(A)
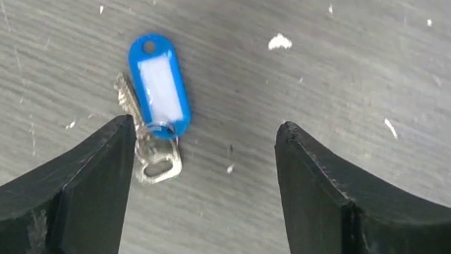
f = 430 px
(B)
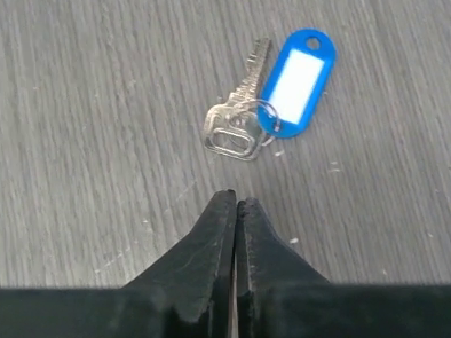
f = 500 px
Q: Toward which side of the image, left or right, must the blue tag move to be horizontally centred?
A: left
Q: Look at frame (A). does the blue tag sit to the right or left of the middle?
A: left
